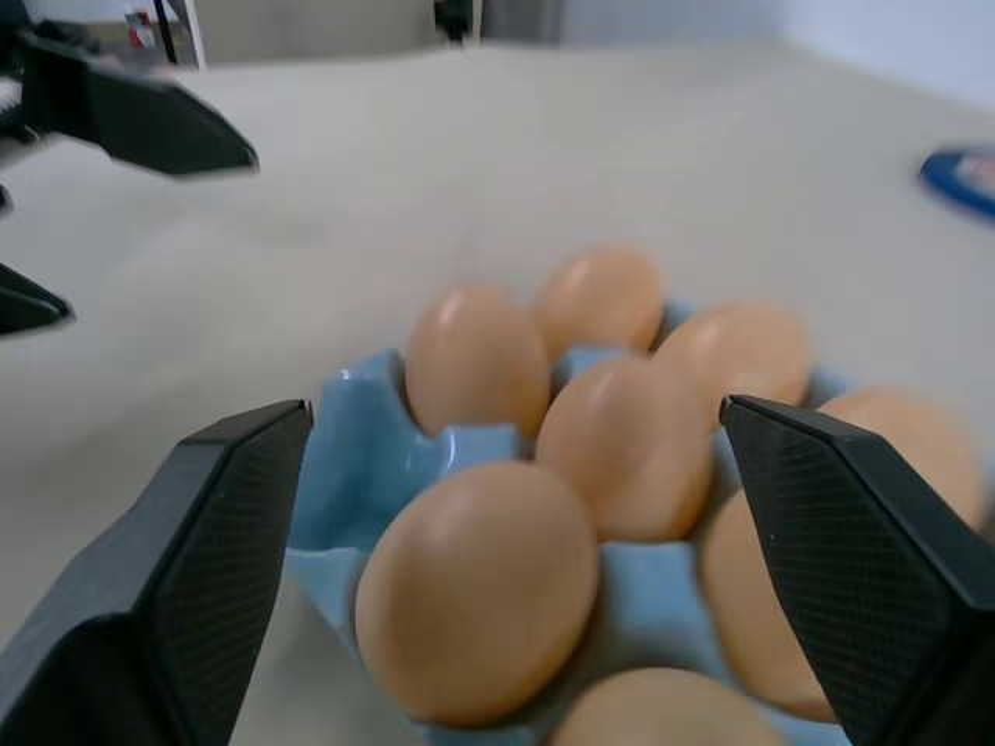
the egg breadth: 0.052 m.
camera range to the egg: 0.110 m.
